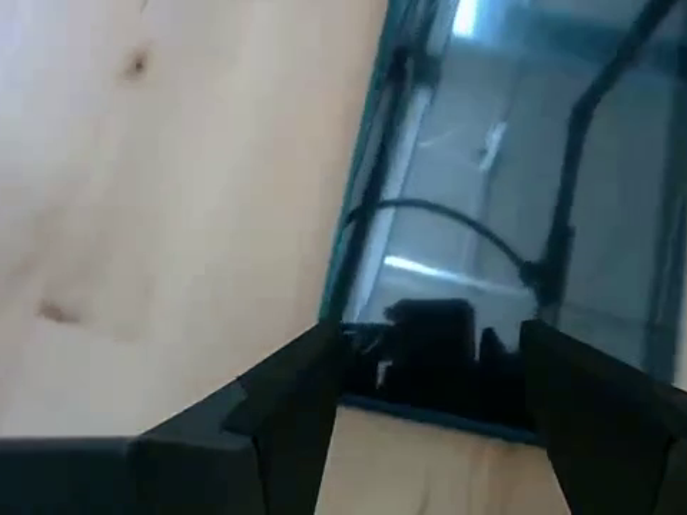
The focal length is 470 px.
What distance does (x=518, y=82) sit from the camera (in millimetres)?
164

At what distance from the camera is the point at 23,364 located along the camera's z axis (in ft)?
0.578

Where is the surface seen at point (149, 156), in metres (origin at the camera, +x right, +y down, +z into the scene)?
(-0.073, -0.038, 0.185)

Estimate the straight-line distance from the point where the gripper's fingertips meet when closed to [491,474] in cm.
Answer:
7.1

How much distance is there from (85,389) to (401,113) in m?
0.149

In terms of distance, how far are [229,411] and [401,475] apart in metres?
0.107

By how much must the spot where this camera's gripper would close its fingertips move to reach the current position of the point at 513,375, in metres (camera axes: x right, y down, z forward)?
(0.035, 0.019, 0.040)

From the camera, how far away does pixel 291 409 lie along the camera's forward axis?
7.2 cm

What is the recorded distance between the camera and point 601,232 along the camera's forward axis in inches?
6.05

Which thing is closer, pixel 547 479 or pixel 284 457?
pixel 284 457

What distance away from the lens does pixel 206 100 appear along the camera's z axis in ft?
0.609

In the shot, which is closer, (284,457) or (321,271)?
(284,457)

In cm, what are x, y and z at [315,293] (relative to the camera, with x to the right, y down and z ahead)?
(-0.9, 1.3, 16.7)

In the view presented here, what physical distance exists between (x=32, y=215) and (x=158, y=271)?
0.054 metres

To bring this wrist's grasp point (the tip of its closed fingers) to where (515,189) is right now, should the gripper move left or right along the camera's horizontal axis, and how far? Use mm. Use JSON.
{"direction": "right", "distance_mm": 39}

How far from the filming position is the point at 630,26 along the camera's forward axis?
0.541 ft

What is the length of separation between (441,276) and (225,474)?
11.6 cm

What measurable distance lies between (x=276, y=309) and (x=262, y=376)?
0.092 m

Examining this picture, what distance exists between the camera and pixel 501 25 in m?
0.169

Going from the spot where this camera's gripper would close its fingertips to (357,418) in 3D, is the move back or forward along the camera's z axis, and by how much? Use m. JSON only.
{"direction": "forward", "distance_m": 0.049}

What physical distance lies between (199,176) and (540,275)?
0.129 meters

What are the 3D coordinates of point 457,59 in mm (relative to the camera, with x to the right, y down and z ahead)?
(42, -73, 169)

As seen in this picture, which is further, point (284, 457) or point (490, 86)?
point (490, 86)

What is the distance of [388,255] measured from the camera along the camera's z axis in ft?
0.526

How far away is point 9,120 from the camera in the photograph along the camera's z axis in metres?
0.194
